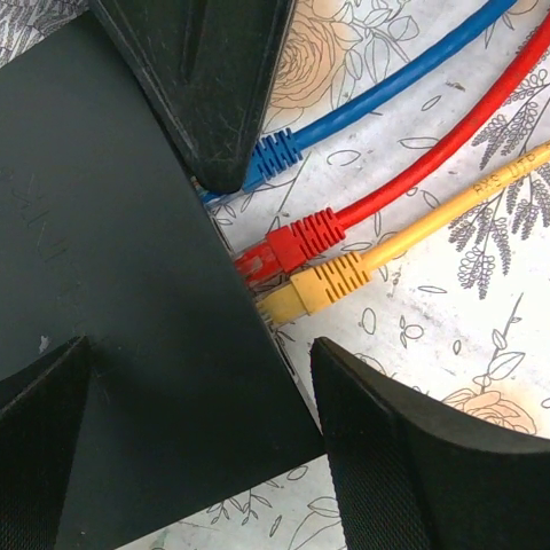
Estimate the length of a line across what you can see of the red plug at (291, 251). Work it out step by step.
Physical size ≈ 1.3 cm
Endpoints: (278, 229), (300, 265)
Size in pixels = sqrt((300 - 278)^2 + (265 - 229)^2) = 42 px
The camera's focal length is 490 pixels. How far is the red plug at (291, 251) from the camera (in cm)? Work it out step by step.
Depth = focal length * physical size / size in pixels = 490 * 1.3 / 42 = 15.2 cm
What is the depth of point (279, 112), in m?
0.17
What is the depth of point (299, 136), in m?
0.15
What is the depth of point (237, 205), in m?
0.17
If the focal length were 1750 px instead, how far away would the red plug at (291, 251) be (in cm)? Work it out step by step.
Depth = focal length * physical size / size in pixels = 1750 * 1.3 / 42 = 54.2 cm
